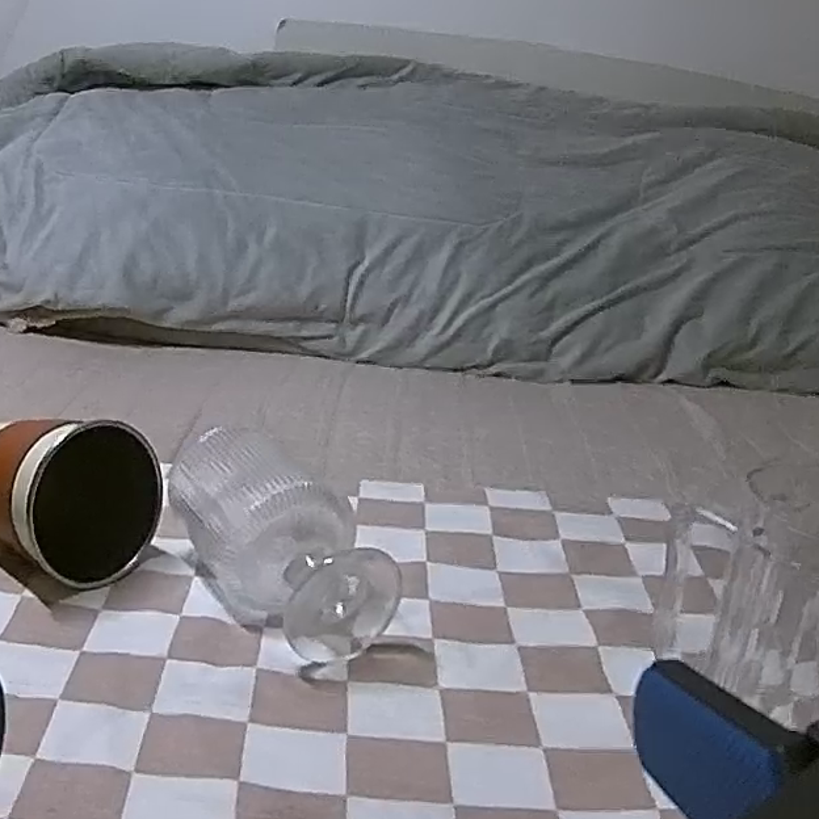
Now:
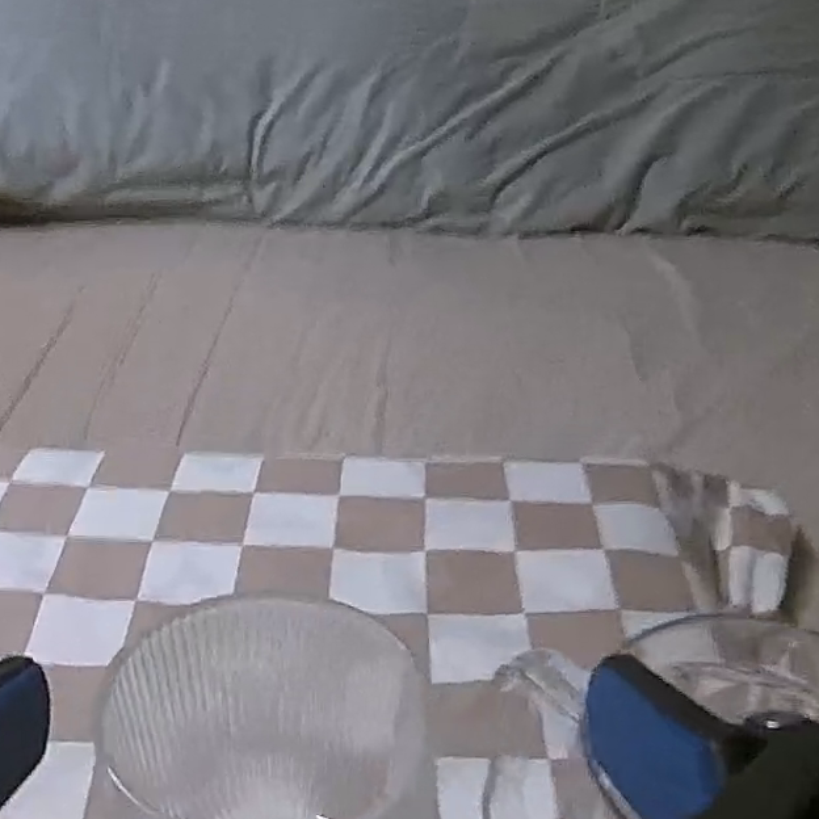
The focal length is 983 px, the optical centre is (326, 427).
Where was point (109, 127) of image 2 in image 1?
[224, 265]
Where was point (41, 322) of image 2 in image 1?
[174, 415]
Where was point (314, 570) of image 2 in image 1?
[479, 549]
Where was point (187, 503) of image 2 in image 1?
[372, 507]
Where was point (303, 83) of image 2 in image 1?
[393, 242]
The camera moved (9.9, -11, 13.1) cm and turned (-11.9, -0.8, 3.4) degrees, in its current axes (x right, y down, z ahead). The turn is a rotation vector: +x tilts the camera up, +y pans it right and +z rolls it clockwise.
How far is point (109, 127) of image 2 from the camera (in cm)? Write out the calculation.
Match in image 1: (224, 265)
Lens distortion: too large to triangulate
Depth ≈ 94.5 cm
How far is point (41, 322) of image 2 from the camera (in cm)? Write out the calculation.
Match in image 1: (174, 415)
Lens distortion: too large to triangulate
Depth ≈ 79.5 cm
